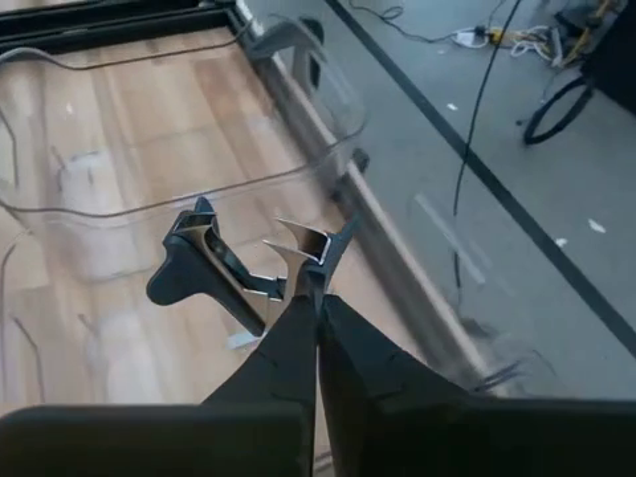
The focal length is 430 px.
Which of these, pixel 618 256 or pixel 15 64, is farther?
pixel 618 256

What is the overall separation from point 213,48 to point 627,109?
6.985ft

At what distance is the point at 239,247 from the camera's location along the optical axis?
14.14 inches

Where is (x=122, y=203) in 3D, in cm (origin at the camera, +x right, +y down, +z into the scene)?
(-17.5, -3.1, 36.8)

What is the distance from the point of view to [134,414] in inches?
1.30

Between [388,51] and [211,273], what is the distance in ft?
7.126

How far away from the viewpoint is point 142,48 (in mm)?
499

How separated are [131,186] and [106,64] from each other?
19.6 cm

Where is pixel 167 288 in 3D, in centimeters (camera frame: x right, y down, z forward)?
(-4.7, 1.6, 13.0)

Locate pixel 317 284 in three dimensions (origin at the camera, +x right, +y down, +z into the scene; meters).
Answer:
(-0.001, 0.012, 0.117)

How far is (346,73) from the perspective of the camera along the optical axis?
1.938m

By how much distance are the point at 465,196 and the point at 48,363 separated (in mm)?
1510

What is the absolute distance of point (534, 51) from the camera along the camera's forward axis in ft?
7.228

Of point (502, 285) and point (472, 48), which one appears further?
point (472, 48)

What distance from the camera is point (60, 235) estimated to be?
341 mm

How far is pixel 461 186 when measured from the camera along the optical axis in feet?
5.320

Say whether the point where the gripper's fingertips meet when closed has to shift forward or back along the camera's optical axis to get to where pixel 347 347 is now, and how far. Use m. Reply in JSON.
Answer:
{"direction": "back", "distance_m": 0.033}

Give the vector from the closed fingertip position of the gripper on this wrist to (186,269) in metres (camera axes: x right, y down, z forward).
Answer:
(-0.040, -0.010, 0.018)

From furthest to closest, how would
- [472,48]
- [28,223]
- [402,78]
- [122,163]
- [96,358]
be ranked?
[472,48] → [402,78] → [122,163] → [28,223] → [96,358]

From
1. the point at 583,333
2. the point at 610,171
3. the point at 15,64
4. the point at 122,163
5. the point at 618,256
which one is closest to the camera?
the point at 122,163

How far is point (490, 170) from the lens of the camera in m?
1.690

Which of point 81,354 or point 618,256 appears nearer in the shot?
point 81,354

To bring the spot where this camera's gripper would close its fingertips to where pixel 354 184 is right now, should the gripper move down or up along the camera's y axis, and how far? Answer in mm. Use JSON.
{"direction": "up", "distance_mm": 67}

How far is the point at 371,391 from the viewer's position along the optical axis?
63mm

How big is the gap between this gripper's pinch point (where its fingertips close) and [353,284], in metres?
0.248

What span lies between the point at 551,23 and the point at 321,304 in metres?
2.757

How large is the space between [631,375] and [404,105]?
1.215 meters
